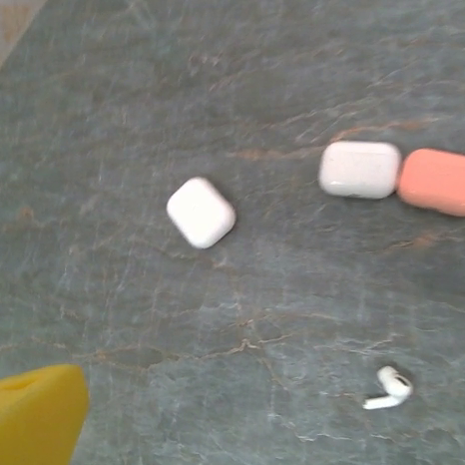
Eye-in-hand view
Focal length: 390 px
Prompt: If the gripper moved sideways into the white earbud @ <388, 388>, which side of the gripper, right or left, would lead into the contact, as the camera sees it? Return JSON.
Response: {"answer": "right"}

Prompt: If this photo were rotated 90 degrees clockwise, would the cases @ <358, 169> end up nearer the bottom or top? Return JSON.
Response: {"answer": "bottom"}

